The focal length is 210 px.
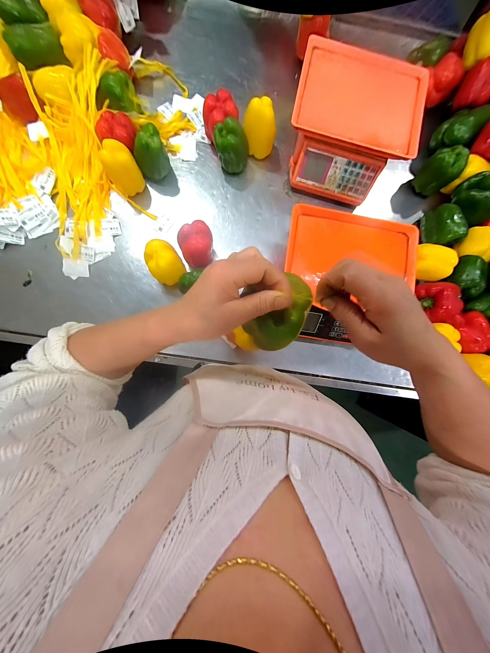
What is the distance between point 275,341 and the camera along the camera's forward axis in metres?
0.276

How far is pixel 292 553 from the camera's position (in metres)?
0.138

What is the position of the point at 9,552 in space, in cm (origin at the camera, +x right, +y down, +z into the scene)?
(-12.8, 12.3, 11.2)

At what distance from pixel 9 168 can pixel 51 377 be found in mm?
630

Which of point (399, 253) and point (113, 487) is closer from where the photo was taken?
point (113, 487)

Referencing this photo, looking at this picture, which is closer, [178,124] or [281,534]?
[281,534]

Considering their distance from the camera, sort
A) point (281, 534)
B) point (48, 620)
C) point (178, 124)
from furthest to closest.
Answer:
1. point (178, 124)
2. point (281, 534)
3. point (48, 620)

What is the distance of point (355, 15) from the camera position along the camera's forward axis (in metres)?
0.626

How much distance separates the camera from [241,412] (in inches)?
8.79

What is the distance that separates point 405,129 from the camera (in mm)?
483

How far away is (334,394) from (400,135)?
131.4cm

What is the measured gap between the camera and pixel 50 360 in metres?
0.233

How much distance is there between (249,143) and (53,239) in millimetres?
562

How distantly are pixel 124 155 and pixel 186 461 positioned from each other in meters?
0.628

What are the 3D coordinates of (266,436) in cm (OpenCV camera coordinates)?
(2.2, 11.1, 20.8)

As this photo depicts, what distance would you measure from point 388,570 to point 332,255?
46.8 centimetres

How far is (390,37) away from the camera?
0.629m

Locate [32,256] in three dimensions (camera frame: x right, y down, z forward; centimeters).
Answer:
(-53.8, -17.8, 52.2)

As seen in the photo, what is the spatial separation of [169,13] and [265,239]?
723mm

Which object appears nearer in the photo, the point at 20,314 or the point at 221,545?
the point at 221,545

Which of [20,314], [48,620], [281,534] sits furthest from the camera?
[20,314]

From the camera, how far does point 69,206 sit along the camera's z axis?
523 mm

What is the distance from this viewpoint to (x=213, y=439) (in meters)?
0.195
